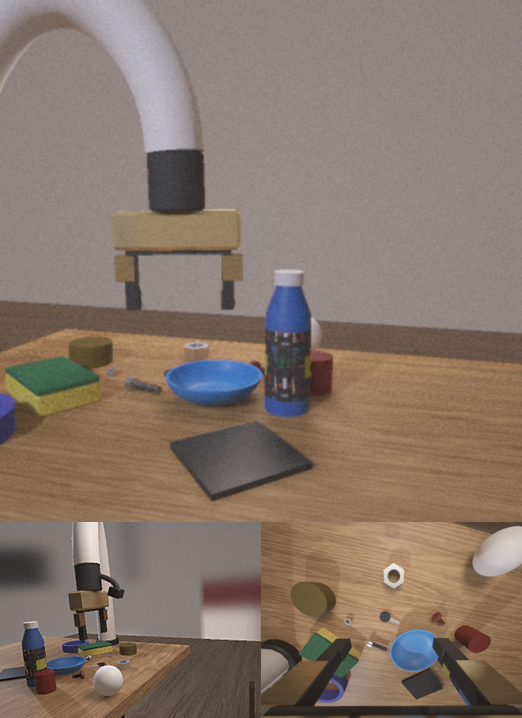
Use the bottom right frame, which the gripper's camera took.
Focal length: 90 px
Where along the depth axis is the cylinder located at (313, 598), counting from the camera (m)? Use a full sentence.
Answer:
The distance from the camera to the cylinder located at (313, 598) is 0.148m.
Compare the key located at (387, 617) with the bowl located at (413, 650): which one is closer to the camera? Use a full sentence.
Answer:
When the key located at (387, 617) and the bowl located at (413, 650) are compared by distance to the camera, the closer is the key.
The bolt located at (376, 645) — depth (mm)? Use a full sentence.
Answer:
From where the picture was taken, the bolt located at (376, 645) is about 203mm away.
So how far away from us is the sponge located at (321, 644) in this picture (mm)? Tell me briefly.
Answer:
The sponge located at (321, 644) sits 180mm from the camera.
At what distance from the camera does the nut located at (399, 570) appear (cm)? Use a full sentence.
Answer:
From where the picture was taken, the nut located at (399, 570) is about 14.8cm away.
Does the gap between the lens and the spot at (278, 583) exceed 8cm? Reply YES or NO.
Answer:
YES
